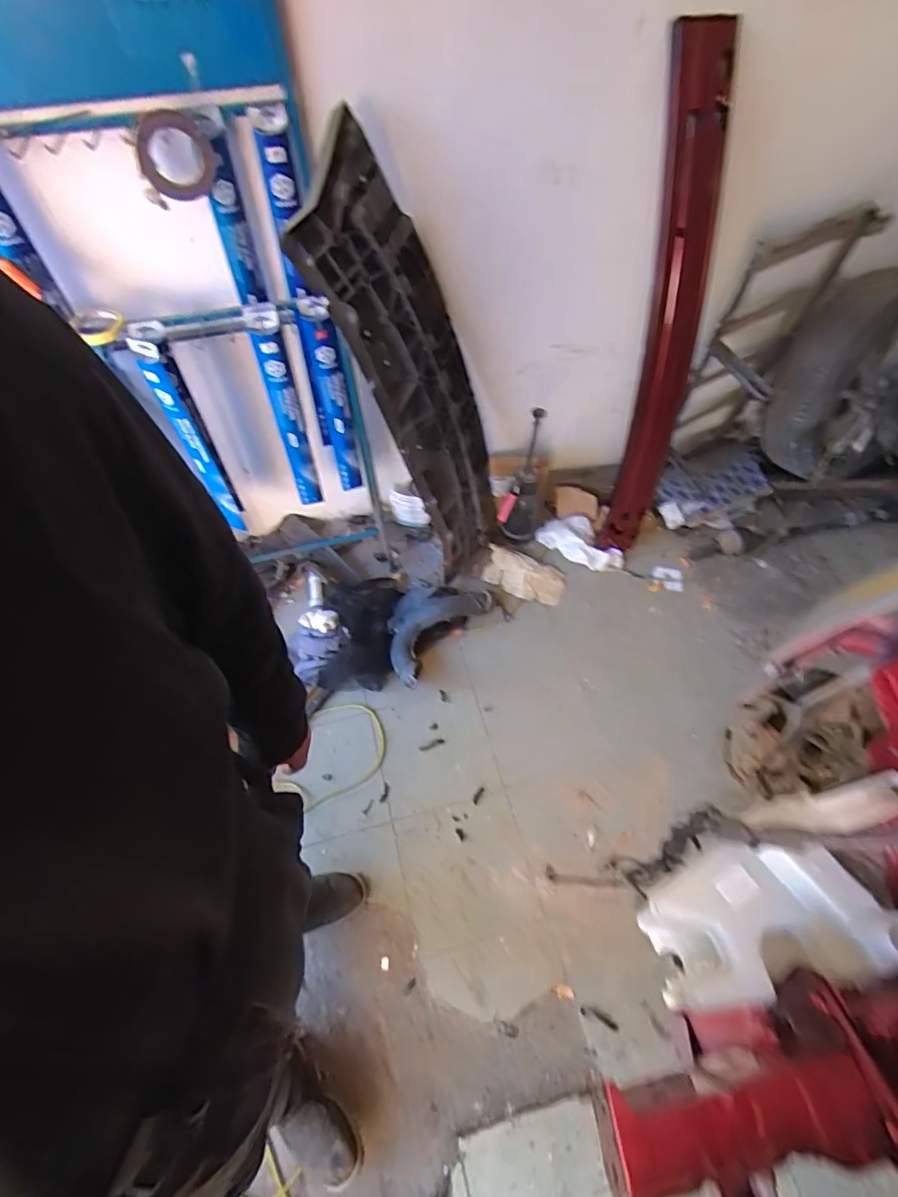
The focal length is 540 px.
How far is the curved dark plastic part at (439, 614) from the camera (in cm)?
161.0
